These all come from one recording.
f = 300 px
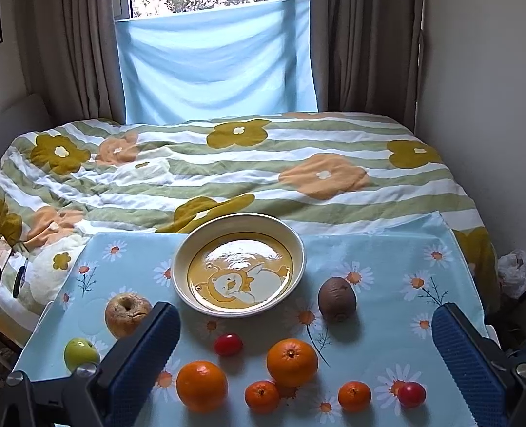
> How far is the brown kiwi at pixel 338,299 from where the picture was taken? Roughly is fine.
358 mm
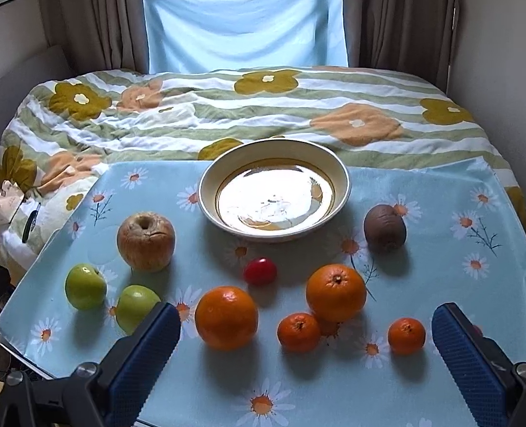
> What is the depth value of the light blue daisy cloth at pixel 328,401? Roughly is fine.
222 mm
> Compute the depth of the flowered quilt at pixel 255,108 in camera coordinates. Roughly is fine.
1010 mm
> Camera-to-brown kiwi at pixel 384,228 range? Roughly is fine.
313 mm
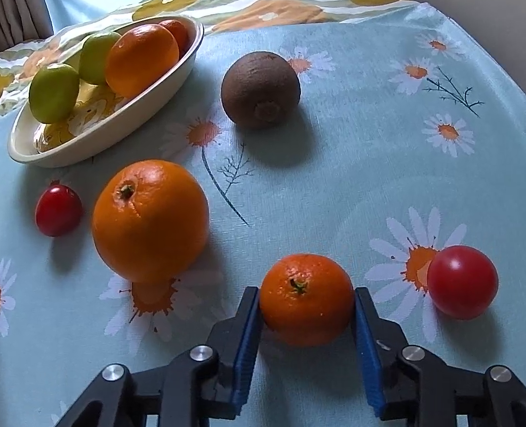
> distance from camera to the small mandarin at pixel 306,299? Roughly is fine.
99 mm
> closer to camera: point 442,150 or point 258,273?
point 258,273
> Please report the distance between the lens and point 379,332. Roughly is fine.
84 mm
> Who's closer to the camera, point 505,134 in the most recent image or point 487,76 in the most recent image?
point 505,134 in the most recent image
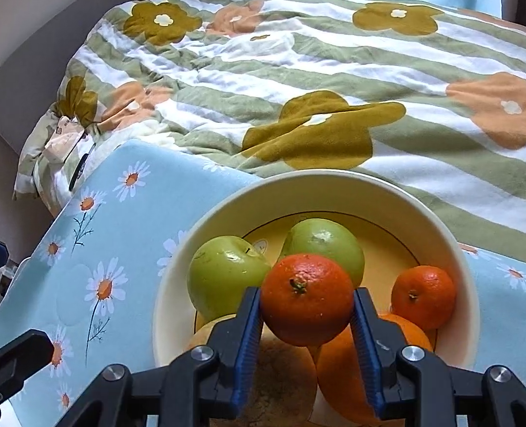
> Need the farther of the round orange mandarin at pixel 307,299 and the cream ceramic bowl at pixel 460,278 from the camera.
the cream ceramic bowl
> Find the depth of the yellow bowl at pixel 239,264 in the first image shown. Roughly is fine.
460 mm
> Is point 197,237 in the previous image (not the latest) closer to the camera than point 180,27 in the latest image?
yep
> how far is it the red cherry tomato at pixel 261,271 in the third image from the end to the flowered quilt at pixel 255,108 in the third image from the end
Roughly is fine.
825 mm
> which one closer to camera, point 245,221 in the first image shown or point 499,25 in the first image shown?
point 245,221 in the first image shown
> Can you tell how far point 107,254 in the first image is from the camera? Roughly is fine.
515 mm
